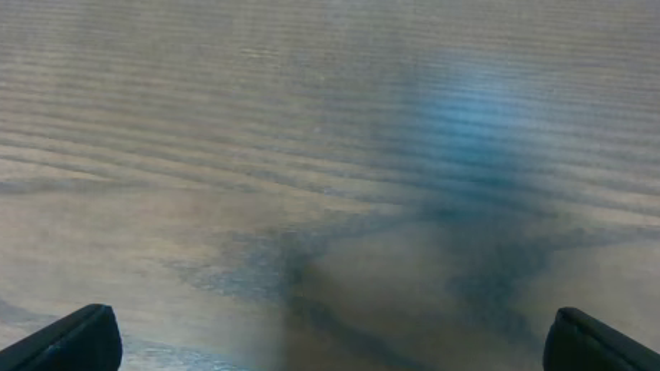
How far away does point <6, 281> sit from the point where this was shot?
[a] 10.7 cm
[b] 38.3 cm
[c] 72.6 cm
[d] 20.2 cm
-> [d] 20.2 cm
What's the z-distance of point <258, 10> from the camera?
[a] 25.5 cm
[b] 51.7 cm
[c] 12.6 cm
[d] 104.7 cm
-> [a] 25.5 cm
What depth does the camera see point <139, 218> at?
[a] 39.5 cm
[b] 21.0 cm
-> [b] 21.0 cm
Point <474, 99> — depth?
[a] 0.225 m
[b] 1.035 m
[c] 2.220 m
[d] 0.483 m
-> [a] 0.225 m
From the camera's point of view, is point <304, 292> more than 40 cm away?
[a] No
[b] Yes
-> [a] No
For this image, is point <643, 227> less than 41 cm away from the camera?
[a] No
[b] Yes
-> [b] Yes
